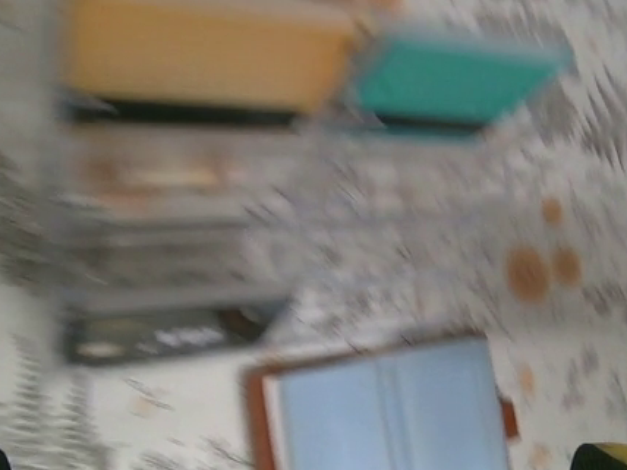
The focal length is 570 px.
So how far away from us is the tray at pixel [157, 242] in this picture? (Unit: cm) 25.6 centimeters
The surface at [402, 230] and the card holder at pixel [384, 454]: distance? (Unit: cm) 12.4 centimeters
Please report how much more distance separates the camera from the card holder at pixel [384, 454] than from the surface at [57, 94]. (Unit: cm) 11.6 centimeters
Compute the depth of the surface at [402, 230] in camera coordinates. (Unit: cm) 33.1 centimeters
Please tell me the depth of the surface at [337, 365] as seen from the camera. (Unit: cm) 28.2 centimeters
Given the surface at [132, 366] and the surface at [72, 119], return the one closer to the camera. the surface at [72, 119]
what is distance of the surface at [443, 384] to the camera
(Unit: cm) 30.9 centimeters
